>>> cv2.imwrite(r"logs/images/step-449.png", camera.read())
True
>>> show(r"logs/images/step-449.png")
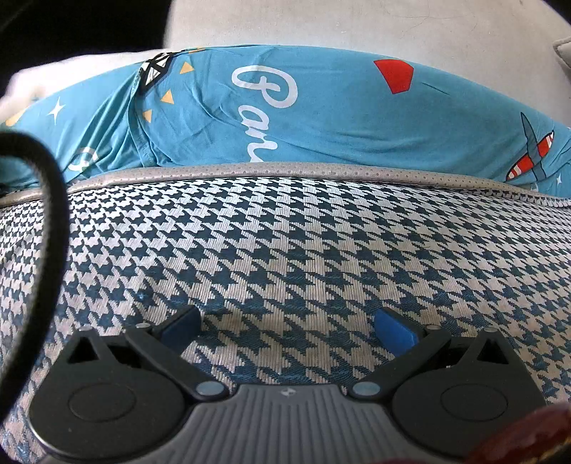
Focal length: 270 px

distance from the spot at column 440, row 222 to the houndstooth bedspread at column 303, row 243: 5.5 inches
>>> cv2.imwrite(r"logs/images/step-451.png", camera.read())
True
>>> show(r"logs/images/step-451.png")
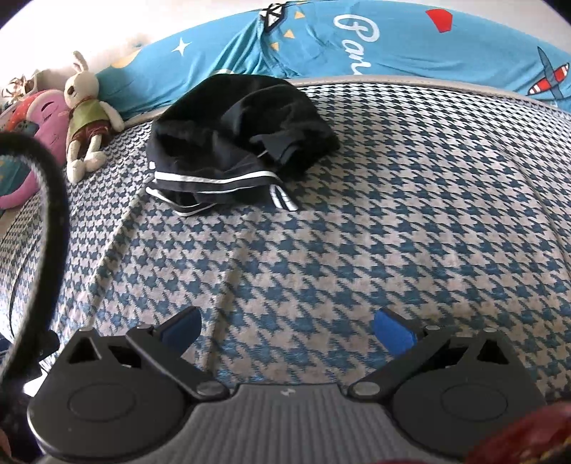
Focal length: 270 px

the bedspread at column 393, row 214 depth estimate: 8.7 inches
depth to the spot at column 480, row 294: 6.1 inches
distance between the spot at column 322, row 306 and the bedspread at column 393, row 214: 4.2 inches
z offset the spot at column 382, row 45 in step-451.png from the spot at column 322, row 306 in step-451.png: 7.2 inches
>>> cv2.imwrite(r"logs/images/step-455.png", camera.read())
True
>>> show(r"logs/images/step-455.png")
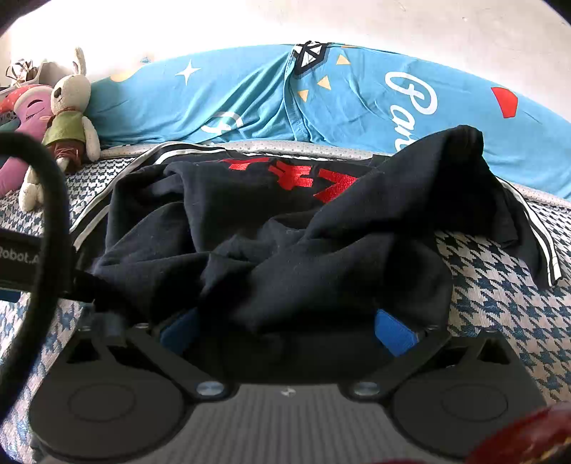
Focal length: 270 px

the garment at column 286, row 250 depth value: 5.8 inches
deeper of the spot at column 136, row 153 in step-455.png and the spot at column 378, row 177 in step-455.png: the spot at column 136, row 153 in step-455.png
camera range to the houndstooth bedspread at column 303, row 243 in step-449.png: 7.8 inches
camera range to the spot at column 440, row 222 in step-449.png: 8.9 inches
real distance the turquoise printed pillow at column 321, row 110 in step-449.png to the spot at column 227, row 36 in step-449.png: 8.4 inches
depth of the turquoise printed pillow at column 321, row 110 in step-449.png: 11.6 inches
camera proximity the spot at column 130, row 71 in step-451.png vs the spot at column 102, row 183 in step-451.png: the spot at column 102, row 183 in step-451.png
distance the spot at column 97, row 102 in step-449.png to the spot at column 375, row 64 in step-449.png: 15.7 inches
